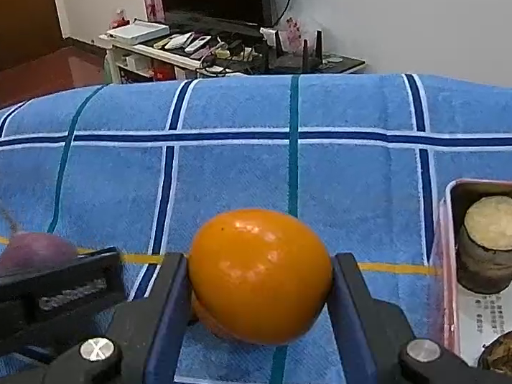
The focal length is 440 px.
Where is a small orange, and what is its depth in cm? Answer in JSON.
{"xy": [260, 268], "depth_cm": 10.3}
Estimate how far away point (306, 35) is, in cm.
159.0
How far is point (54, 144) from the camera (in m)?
0.30
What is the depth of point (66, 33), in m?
4.15
